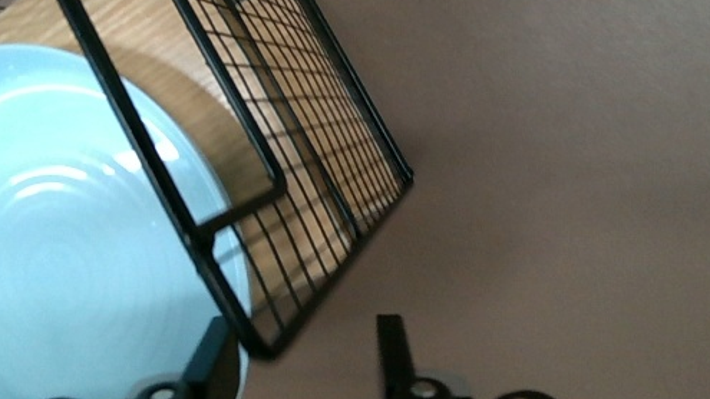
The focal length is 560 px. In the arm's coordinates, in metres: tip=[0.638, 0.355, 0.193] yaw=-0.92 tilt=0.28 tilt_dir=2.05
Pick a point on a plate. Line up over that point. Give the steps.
Plate: pixel (40, 279)
Spot straight below the gripper: (305, 343)
Gap right in the picture ≈ -0.143 m
Gap up in the picture ≈ -0.006 m, after correcting for the viewing angle (in raw pixels, the point is above the landing spot)
Picture right, in the arm's axes = (cos(yaw), sin(yaw)) = (cos(-0.92), sin(-0.92)) = (0.606, -0.796)
Picture up, in the arm's axes = (-sin(yaw), cos(yaw)) = (0.796, 0.606)
Move = gap right × picture right + gap up × picture up = -0.143 × (0.606, -0.796) + (-0.006) × (0.796, 0.606) = (-0.091, 0.110) m
Target = tip + move = (0.638, 0.355) + (-0.091, 0.110) = (0.547, 0.465) m
Length of the move = √((-0.091)² + 0.110²) = 0.143 m
Lined up already (within 0.02 m)? 0.143 ≥ 0.02, so no
